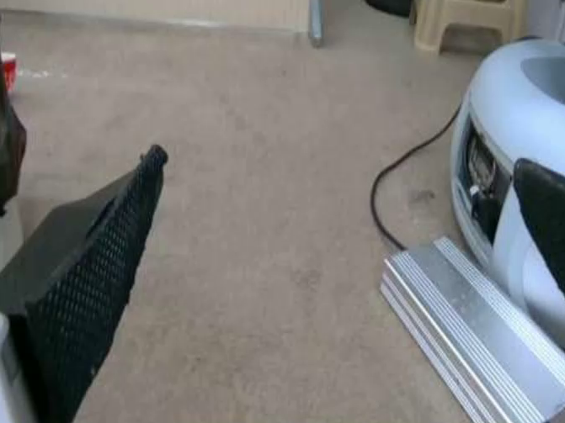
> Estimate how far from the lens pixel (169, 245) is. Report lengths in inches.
It's 26.4 in away.
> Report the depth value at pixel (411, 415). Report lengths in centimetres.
47.4 cm, roughly.
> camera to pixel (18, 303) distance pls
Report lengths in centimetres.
Close to 7.1 cm.
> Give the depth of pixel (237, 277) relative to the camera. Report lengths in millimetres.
Maybe 624 mm.
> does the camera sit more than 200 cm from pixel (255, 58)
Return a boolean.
false
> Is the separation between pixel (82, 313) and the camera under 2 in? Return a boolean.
false
